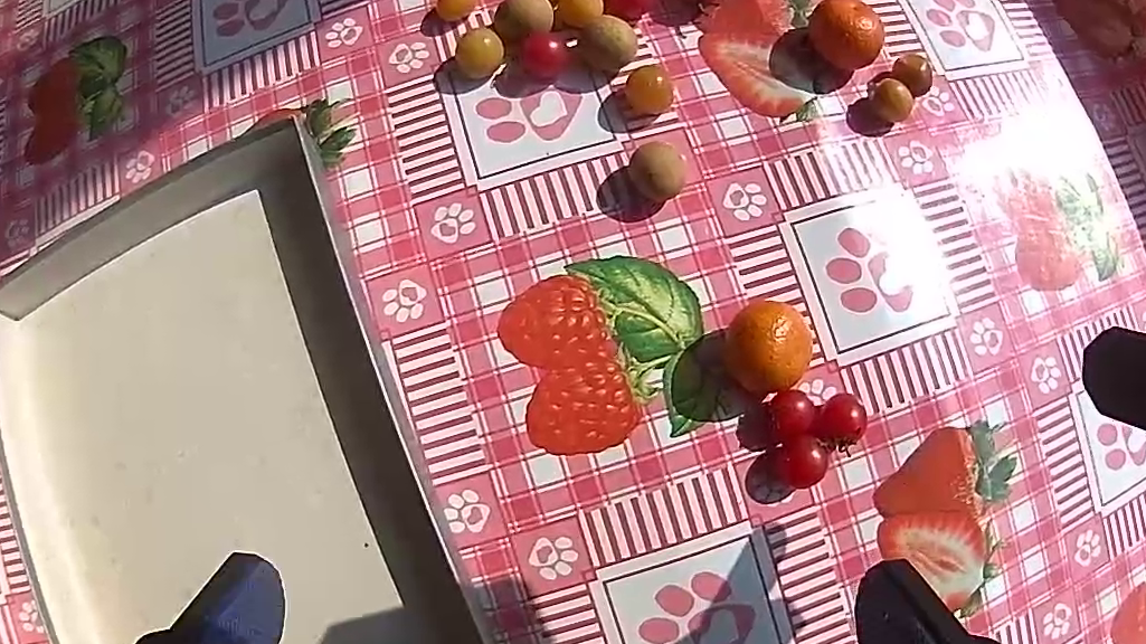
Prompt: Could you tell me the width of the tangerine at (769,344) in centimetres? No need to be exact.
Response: Approximately 4 cm.

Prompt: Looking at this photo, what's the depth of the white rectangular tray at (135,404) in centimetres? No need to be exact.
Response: Approximately 29 cm.

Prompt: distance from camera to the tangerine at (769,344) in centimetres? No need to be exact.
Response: Approximately 26 cm.

